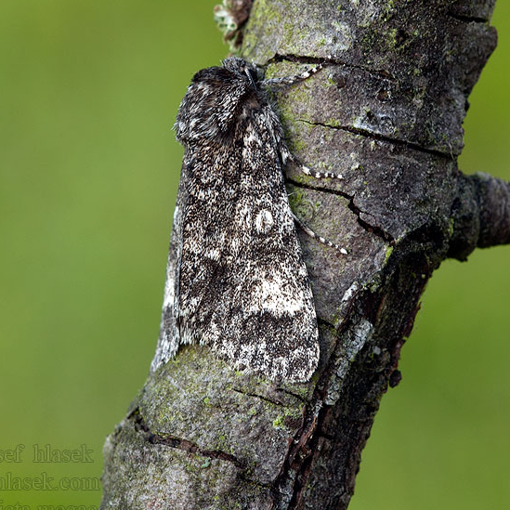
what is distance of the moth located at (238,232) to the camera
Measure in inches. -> 2
